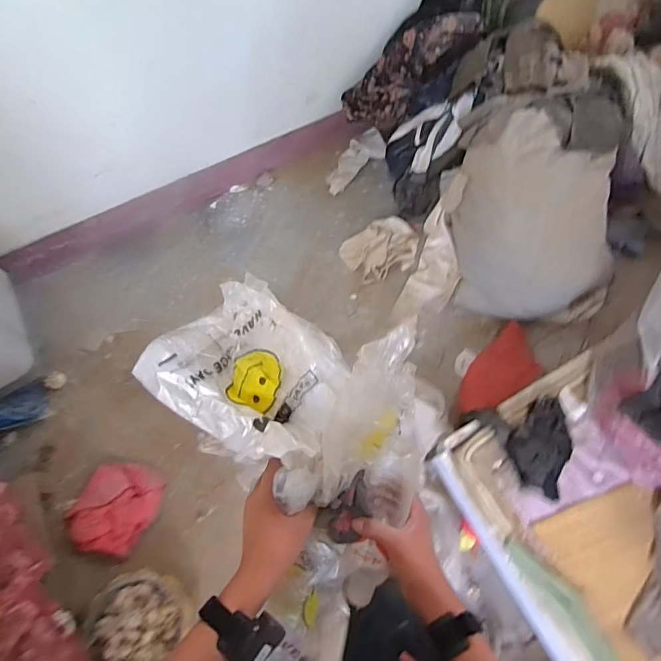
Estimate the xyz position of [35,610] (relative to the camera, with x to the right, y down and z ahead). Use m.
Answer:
(-0.727, 0.690, 1.101)

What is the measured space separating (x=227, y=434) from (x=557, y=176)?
1248 mm

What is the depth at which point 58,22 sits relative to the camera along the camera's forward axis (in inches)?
50.34

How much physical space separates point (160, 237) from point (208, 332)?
4.192ft

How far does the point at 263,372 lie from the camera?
601 millimetres

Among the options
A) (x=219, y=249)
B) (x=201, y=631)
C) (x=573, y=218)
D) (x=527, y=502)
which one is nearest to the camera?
(x=201, y=631)

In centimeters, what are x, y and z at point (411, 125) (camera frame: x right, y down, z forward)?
(29.2, -74.1, 161.3)

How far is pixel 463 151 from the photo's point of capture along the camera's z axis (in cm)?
148.4

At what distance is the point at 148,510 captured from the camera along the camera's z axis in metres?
1.385

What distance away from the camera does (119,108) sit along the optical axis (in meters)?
1.528

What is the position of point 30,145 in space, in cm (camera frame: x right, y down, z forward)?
(-95.2, -58.9, 142.0)

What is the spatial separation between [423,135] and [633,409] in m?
1.095

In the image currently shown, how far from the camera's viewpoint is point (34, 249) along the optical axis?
1.604m

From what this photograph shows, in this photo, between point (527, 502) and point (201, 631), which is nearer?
point (201, 631)

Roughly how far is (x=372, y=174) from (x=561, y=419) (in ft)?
4.063

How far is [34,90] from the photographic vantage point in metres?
1.349

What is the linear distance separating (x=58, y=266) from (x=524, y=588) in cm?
180.6

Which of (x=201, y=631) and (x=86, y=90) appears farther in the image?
(x=86, y=90)

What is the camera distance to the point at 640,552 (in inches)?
42.71

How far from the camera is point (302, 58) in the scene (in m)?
1.673

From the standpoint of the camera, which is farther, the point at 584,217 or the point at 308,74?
the point at 308,74

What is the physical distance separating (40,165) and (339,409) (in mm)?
1504

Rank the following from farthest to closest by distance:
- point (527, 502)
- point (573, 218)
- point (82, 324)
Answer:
1. point (82, 324)
2. point (573, 218)
3. point (527, 502)
